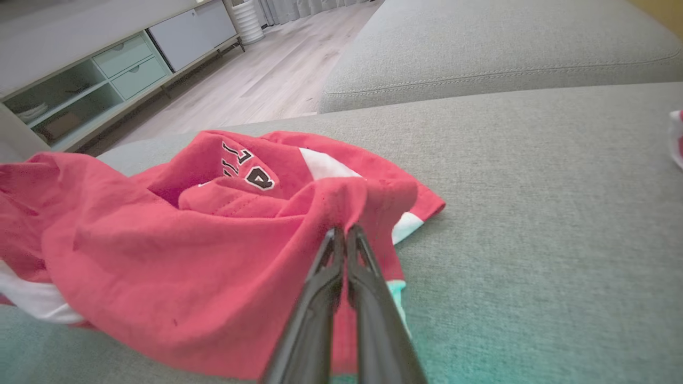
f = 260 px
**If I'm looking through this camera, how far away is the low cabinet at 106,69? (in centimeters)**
156

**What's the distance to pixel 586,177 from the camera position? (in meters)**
0.15

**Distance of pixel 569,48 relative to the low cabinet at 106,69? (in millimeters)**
2254

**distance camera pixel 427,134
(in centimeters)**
22

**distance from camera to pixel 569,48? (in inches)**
13

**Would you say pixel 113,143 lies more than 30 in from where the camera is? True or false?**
True.

